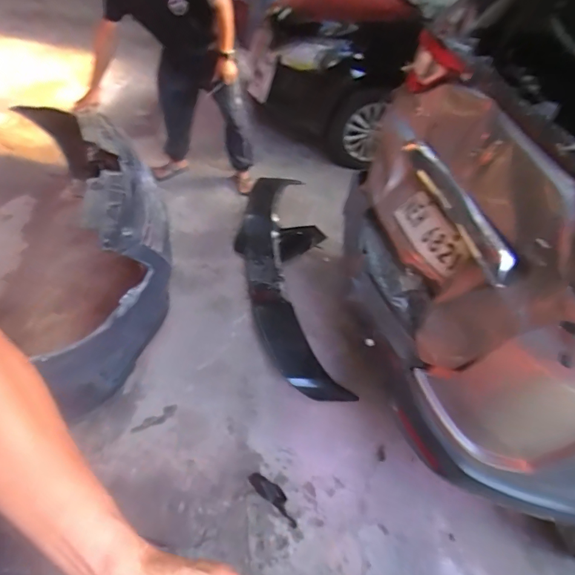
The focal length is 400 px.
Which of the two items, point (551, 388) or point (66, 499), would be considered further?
point (551, 388)

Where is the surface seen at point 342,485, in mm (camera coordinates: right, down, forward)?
(178, 636, 1303)

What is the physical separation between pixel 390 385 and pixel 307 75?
196.8cm

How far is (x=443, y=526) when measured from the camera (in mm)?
1281

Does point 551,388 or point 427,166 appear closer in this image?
point 551,388

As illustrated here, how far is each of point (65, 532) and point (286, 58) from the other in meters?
2.592

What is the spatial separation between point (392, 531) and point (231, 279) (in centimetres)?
113.3

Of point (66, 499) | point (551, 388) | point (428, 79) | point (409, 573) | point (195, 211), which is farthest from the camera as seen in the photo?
point (195, 211)

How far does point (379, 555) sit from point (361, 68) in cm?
238.8

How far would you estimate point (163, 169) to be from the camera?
2375mm

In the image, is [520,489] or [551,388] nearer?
[551,388]

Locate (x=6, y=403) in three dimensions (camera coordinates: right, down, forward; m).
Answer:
(-0.216, 0.089, 0.311)

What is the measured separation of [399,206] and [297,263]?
0.738m

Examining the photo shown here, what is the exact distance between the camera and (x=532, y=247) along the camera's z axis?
93.5 cm

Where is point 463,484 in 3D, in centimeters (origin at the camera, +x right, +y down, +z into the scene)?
(42.6, 47.7, 98.0)

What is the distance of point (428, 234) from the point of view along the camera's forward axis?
1.292 meters

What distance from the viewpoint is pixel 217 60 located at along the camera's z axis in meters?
1.890

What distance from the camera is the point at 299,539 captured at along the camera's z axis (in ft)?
3.858

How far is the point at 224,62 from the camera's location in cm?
193.0

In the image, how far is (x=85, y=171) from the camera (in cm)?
202.0

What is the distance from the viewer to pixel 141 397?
1380mm

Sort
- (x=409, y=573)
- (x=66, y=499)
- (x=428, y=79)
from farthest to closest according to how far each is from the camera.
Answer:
(x=428, y=79)
(x=409, y=573)
(x=66, y=499)

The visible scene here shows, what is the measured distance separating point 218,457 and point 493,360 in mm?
884
